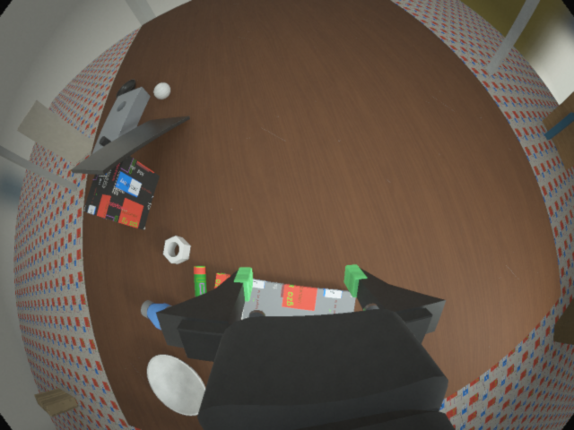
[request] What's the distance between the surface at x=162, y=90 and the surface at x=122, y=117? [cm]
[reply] About 12.0 cm.
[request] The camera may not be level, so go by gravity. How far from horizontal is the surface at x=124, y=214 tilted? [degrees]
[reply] About 90 deg.
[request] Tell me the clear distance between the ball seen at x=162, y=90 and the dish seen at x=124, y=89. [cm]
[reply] About 14.5 cm.
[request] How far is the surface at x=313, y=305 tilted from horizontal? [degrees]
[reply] About 0 deg.
